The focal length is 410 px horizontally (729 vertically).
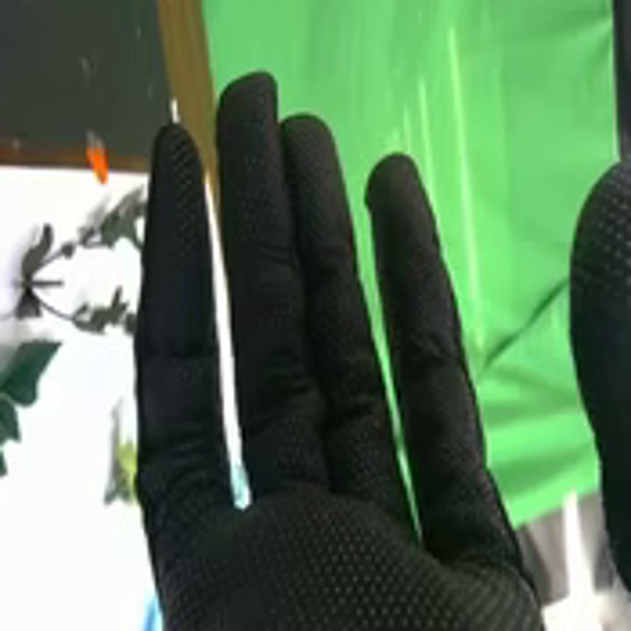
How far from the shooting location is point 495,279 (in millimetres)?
1222

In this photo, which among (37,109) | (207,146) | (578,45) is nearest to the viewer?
(37,109)

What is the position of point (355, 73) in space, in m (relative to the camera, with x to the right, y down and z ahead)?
(0.127, -0.427, 1.262)

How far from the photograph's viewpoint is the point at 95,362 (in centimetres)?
24.5

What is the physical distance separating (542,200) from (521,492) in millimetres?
519

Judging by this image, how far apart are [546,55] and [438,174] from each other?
390 mm

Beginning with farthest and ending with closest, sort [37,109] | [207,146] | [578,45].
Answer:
[578,45], [207,146], [37,109]

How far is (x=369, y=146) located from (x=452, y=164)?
0.856ft

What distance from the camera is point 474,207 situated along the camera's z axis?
122.5 cm

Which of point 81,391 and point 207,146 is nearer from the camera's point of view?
point 81,391

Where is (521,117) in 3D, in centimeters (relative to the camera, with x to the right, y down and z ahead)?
(63.5, -34.5, 119.5)

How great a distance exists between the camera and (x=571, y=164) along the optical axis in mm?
1174

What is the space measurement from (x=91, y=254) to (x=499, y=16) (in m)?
1.28

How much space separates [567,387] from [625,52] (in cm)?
134.9

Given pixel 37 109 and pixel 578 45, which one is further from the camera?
pixel 578 45

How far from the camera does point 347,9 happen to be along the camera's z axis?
4.110 ft

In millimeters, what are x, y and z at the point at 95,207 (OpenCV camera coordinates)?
(-132, -37, 255)

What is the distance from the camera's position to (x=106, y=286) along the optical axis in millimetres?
259

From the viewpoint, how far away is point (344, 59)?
1.26m

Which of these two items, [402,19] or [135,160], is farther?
[402,19]

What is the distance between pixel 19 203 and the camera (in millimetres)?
206

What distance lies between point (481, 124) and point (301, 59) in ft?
1.88

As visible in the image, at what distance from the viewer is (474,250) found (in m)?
1.23
